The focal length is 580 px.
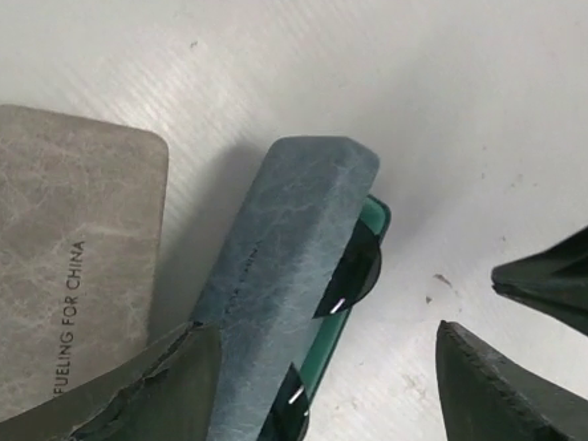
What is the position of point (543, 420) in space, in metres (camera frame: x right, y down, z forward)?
(0.034, 0.028, 0.078)

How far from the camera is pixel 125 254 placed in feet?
0.706

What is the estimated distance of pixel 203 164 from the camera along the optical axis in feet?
0.883

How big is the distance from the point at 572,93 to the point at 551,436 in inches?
13.59

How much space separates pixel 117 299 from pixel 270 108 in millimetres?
119

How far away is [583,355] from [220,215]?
282mm

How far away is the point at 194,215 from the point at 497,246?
189mm

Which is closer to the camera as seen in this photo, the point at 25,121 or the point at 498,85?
the point at 25,121

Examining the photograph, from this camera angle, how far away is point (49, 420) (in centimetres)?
8.2

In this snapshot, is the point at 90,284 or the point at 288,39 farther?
the point at 288,39

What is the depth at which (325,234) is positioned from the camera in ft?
0.681

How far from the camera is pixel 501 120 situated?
343 millimetres

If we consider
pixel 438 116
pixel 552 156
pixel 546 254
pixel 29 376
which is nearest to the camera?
pixel 29 376

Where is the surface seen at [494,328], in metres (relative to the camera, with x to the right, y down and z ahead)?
(0.121, 0.067, 0.354)

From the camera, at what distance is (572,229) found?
376 millimetres

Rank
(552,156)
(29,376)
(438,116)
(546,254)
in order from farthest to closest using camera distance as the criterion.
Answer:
(552,156), (438,116), (546,254), (29,376)

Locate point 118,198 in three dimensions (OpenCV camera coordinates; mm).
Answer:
(-67, -8, 213)

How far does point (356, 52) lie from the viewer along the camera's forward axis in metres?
0.299

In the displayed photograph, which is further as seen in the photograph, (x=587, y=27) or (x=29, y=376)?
(x=587, y=27)

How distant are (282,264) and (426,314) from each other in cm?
14.9

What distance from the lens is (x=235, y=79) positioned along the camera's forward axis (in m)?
0.273

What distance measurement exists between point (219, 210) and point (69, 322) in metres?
0.090

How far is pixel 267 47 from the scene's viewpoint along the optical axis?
0.915 ft
